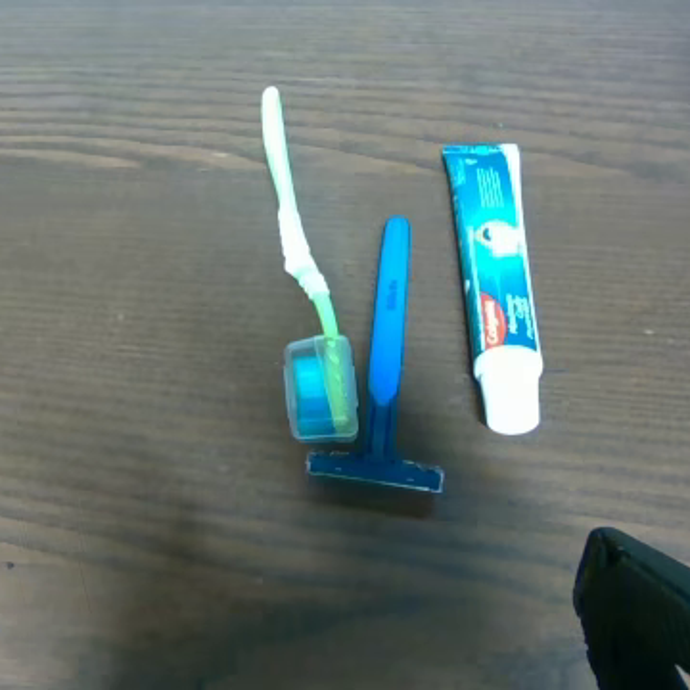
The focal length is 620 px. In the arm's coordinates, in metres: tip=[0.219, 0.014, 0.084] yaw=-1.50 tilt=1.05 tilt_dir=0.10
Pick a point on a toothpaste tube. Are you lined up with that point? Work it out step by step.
Toothpaste tube: at (482, 163)
Going straight down, the gripper lands at: (274, 658)
Offset right in the image ≈ 0.086 m
Offset up in the image ≈ 0.181 m
Image right, in the arm's axes = (cos(yaw), sin(yaw)) = (cos(-1.50), sin(-1.50)) = (0.071, -0.997)
Image up, in the arm's axes = (-sin(yaw), cos(yaw)) = (0.997, 0.071)
Move = offset right × image right + offset up × image up = 0.086 × (0.071, -0.997) + 0.181 × (0.997, 0.071) = (0.187, -0.073) m
Target = tip + move = (0.219, 0.014) + (0.187, -0.073) = (0.406, -0.059) m
Length of the move = √(0.187² + (-0.073)²) = 0.201 m
Lined up (within 0.02 m)? 0.201 ≥ 0.02, so no
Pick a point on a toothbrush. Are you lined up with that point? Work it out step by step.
Toothbrush: at (298, 259)
Going straight down, the gripper lands at: (274, 658)
Offset right in the image ≈ 0.009 m
Offset up in the image ≈ 0.145 m
Image right, in the arm's axes = (cos(yaw), sin(yaw)) = (cos(-1.50), sin(-1.50)) = (0.071, -0.997)
Image up, in the arm's axes = (-sin(yaw), cos(yaw)) = (0.997, 0.071)
Move = offset right × image right + offset up × image up = 0.009 × (0.071, -0.997) + 0.145 × (0.997, 0.071) = (0.145, 0.001) m
Target = tip + move = (0.219, 0.014) + (0.145, 0.001) = (0.364, 0.015) m
Length of the move = √(0.145² + 0.001²) = 0.145 m
Lined up (within 0.02 m)? 0.145 ≥ 0.02, so no
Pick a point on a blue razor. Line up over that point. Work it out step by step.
Blue razor: at (370, 466)
Going straight down, the gripper lands at: (274, 658)
Offset right in the image ≈ 0.031 m
Offset up in the image ≈ 0.053 m
Image right, in the arm's axes = (cos(yaw), sin(yaw)) = (cos(-1.50), sin(-1.50)) = (0.071, -0.997)
Image up, in the arm's axes = (-sin(yaw), cos(yaw)) = (0.997, 0.071)
Move = offset right × image right + offset up × image up = 0.031 × (0.071, -0.997) + 0.053 × (0.997, 0.071) = (0.055, -0.027) m
Target = tip + move = (0.219, 0.014) + (0.055, -0.027) = (0.274, -0.013) m
Length of the move = √(0.055² + (-0.027)²) = 0.061 m
Lined up to begin with (within 0.02 m)? 0.061 ≥ 0.02, so no
